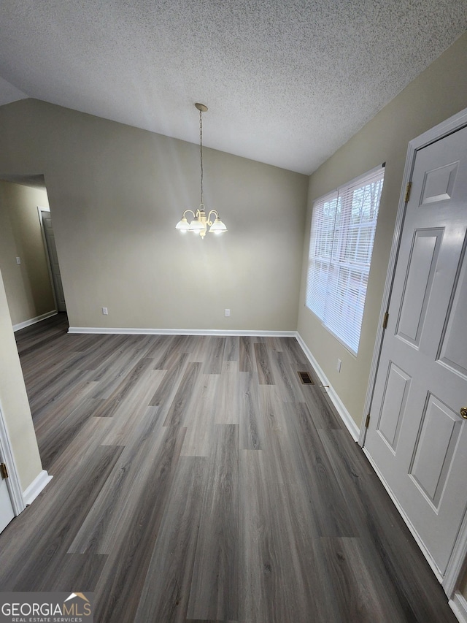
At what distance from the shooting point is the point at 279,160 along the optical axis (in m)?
3.28

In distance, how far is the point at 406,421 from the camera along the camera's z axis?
55.8 inches

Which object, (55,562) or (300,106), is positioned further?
(300,106)

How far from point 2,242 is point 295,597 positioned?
5767 millimetres

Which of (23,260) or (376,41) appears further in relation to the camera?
(23,260)

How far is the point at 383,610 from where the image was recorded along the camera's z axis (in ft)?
3.43

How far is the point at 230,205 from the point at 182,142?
3.70 feet

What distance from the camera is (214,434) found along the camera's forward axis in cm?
202

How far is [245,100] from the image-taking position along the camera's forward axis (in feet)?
6.76

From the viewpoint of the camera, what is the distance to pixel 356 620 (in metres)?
1.01

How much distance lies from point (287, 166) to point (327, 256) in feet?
5.31

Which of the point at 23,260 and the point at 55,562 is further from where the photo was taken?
the point at 23,260

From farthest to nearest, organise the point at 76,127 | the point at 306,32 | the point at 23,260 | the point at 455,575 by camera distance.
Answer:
the point at 23,260, the point at 76,127, the point at 306,32, the point at 455,575

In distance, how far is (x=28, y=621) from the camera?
1011 millimetres

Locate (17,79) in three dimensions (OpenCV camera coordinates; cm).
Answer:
(-259, -277, 284)

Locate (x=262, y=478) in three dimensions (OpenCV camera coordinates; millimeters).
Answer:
(199, 1150, 1642)

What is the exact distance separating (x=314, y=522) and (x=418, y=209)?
1.88m

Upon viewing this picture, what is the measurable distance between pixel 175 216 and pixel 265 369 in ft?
8.91

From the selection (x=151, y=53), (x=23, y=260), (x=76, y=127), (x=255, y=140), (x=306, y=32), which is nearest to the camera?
(x=306, y=32)

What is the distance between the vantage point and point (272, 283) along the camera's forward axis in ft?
13.2

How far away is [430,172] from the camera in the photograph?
1251 mm

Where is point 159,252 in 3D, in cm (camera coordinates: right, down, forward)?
(-121, -97, 389)

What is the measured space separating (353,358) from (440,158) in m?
1.49
